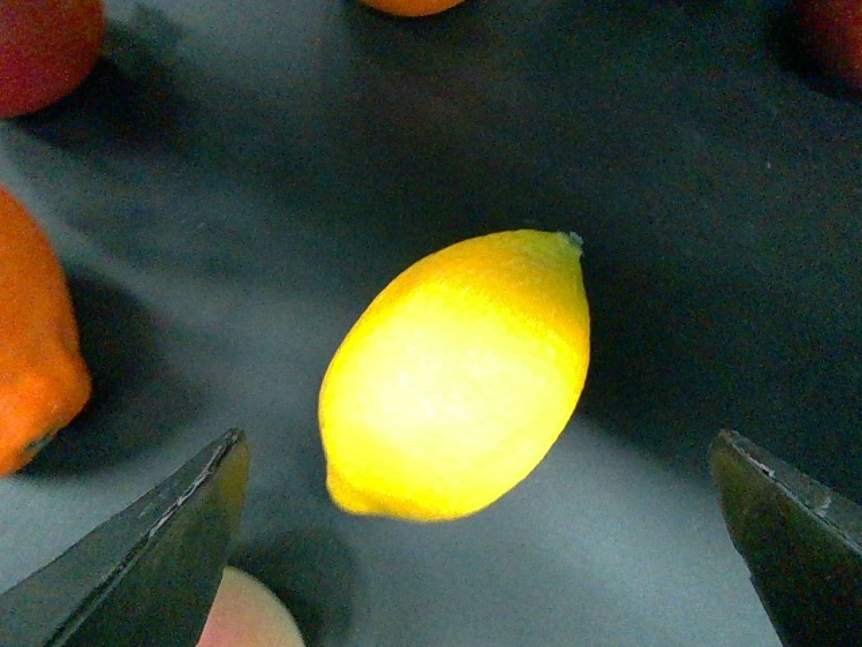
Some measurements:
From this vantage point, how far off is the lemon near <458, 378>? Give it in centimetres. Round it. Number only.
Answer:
12
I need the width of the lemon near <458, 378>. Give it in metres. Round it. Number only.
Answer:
0.07
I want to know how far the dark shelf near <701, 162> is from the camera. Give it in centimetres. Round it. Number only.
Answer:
22
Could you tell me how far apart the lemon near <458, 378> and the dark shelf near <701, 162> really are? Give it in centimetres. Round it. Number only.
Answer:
17
